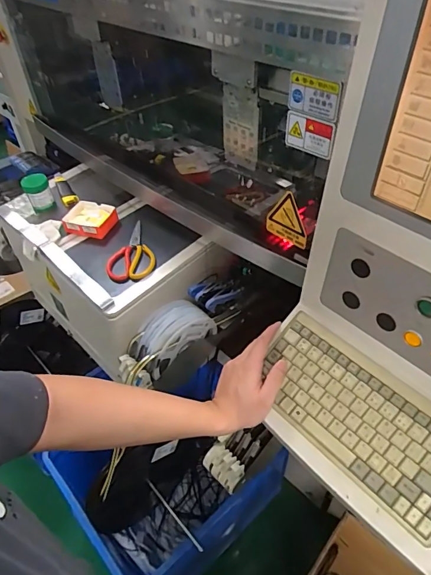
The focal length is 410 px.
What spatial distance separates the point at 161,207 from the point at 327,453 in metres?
0.700

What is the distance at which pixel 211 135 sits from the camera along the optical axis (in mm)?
1496

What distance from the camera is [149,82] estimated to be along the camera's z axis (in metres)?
1.207

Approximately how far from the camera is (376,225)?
44.4 cm

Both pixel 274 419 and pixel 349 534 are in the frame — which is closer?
pixel 274 419

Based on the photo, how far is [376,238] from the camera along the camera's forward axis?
17.83 inches

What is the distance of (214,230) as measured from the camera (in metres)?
0.903

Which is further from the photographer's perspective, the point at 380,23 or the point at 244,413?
the point at 244,413

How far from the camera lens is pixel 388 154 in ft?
1.311

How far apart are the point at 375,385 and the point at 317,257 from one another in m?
0.176

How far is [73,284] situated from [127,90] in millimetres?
689

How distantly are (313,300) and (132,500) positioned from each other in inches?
35.43

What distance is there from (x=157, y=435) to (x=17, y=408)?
0.182 metres

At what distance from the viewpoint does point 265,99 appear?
2.552 ft

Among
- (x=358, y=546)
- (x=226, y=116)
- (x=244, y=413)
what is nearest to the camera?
(x=244, y=413)

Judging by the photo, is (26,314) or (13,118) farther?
(13,118)

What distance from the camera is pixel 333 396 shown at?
0.532 metres

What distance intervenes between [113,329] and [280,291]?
1.488ft

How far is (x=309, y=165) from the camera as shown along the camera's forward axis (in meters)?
0.902

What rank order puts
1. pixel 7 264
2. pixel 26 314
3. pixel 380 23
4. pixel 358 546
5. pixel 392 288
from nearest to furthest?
pixel 380 23
pixel 392 288
pixel 358 546
pixel 7 264
pixel 26 314

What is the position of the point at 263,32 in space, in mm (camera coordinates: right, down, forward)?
(68, -363, 588)

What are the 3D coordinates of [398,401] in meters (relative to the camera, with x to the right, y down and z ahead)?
(0.221, 0.138, 0.499)

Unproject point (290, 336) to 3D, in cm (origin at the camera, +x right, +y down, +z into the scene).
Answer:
(10.7, 7.0, 58.7)
